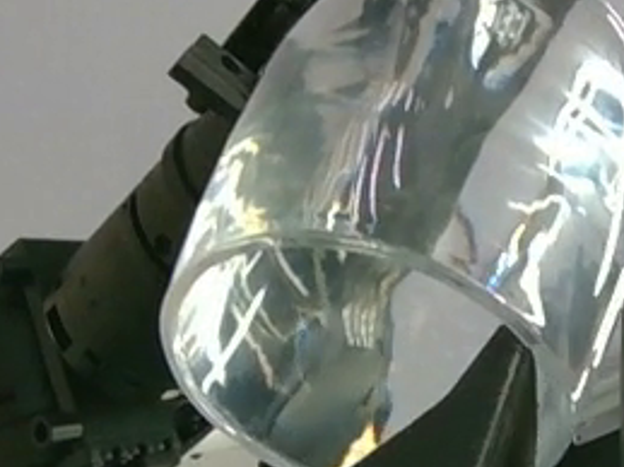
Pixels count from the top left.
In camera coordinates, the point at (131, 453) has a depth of 362 millimetres.
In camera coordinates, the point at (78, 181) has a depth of 850 millimetres.
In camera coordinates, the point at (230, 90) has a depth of 267 millimetres.
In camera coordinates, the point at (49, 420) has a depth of 359 millimetres.
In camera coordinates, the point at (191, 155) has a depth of 309 millimetres.
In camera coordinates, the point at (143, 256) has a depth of 326 millimetres.
